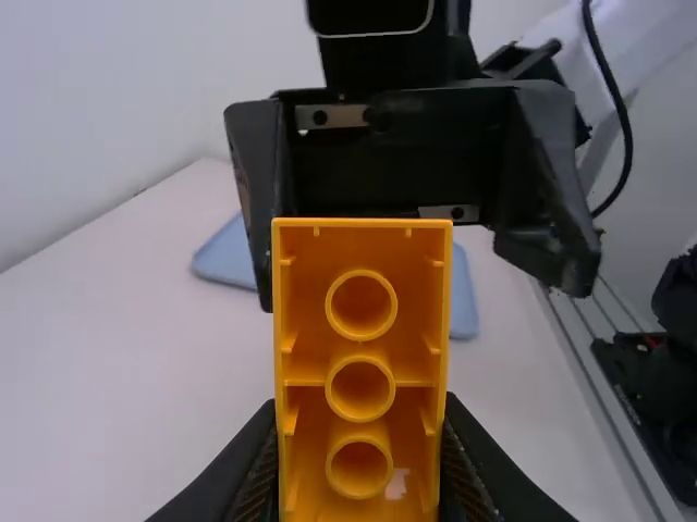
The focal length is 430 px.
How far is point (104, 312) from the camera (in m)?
0.442
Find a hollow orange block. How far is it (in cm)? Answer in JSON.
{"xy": [362, 285], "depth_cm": 8.4}
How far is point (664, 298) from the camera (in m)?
0.377
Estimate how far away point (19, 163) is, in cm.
48.2
